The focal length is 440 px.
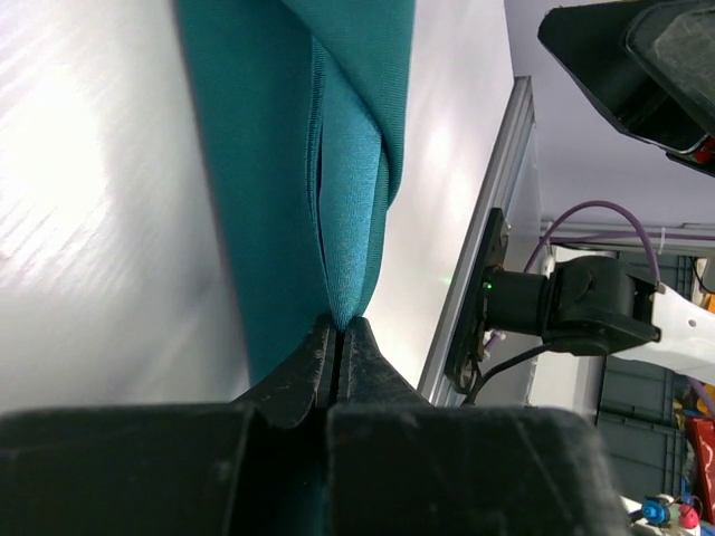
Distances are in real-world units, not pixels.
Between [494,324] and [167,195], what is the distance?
373 mm

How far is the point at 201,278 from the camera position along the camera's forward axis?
153 mm

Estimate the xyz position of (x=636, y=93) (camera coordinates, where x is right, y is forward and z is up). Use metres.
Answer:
(0.135, 0.212, 0.089)

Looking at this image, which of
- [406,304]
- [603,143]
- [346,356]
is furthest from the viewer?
[603,143]

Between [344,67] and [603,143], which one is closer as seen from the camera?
[344,67]

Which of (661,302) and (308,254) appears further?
(661,302)

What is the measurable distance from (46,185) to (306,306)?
0.267 feet

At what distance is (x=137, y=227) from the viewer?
13.1 centimetres

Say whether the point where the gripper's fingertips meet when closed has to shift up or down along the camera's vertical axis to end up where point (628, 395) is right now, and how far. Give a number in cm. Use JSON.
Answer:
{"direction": "down", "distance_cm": 59.0}

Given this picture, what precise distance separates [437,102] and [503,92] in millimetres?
200

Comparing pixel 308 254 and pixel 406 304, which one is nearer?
pixel 308 254

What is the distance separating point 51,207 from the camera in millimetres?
110

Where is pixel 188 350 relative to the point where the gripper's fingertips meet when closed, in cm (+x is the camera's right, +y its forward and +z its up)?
(-5.4, 0.2, -1.0)

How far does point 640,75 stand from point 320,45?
0.170 m

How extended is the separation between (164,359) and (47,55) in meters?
0.091

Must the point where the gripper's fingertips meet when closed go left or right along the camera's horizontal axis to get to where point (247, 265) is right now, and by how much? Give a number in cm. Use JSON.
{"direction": "left", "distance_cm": 3.6}

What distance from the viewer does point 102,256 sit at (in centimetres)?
12.3

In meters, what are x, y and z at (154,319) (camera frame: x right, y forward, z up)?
(-0.066, 0.139, -0.015)

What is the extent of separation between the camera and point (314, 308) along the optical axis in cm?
15.0

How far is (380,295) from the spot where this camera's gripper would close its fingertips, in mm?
127

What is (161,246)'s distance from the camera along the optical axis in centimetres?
13.8

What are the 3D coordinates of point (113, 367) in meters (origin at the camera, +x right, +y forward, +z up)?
(-0.074, 0.129, -0.028)

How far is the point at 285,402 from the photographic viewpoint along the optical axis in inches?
2.97

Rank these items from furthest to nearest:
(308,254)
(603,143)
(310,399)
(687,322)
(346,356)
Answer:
(603,143) > (687,322) > (308,254) > (346,356) > (310,399)

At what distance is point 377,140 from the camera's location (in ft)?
0.443

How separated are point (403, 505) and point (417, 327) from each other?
1.016 feet

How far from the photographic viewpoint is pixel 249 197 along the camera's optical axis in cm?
15.2
